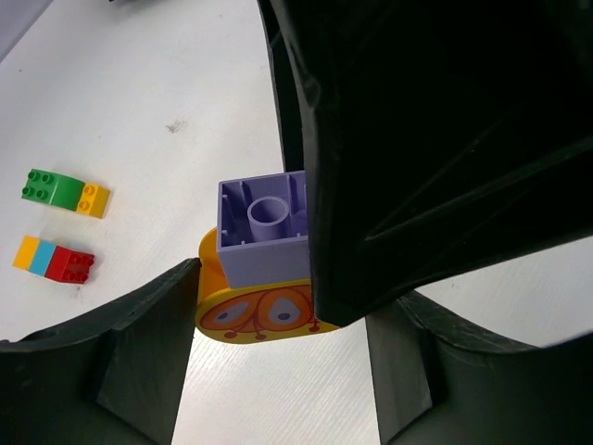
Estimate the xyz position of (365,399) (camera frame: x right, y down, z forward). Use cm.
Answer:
(6.1, 14.2, 30.0)

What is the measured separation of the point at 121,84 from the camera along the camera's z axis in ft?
1.34

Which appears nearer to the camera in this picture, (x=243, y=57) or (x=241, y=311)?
(x=241, y=311)

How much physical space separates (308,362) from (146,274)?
0.18m

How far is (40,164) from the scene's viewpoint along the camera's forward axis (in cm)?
40.3

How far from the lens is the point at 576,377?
0.129 ft

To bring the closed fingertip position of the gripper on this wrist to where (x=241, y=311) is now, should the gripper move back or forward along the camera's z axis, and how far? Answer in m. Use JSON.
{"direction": "back", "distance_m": 0.027}

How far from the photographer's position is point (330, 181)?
0.197 ft

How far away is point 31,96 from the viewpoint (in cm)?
42.6

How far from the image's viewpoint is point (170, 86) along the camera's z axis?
0.40m

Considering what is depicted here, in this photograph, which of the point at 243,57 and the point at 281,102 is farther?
the point at 243,57

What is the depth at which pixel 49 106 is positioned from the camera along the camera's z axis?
0.42 m

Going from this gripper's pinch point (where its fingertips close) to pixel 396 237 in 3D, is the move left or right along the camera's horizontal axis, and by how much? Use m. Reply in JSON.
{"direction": "right", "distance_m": 0.027}

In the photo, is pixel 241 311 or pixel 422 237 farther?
pixel 241 311

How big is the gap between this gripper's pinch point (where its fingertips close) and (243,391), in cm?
21.3

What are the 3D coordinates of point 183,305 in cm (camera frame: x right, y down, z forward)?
(-3.7, 2.6, 12.3)

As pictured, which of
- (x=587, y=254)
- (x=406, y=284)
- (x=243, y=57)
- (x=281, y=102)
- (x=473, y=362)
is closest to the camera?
(x=473, y=362)

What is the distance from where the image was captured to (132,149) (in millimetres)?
387

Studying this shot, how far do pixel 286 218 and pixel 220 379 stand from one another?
0.858ft

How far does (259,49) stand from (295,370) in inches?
12.87

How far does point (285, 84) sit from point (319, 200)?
56 millimetres

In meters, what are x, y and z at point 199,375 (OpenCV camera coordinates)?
(-0.084, 0.133, 0.326)

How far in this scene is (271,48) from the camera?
10.1 cm

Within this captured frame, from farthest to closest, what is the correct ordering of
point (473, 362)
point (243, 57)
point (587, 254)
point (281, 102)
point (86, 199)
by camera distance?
point (243, 57) → point (86, 199) → point (587, 254) → point (281, 102) → point (473, 362)

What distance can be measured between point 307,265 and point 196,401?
272mm

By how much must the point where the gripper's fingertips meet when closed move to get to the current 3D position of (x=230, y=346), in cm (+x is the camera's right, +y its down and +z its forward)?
(-5.1, 9.0, 17.7)

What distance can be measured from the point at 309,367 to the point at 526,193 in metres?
0.28
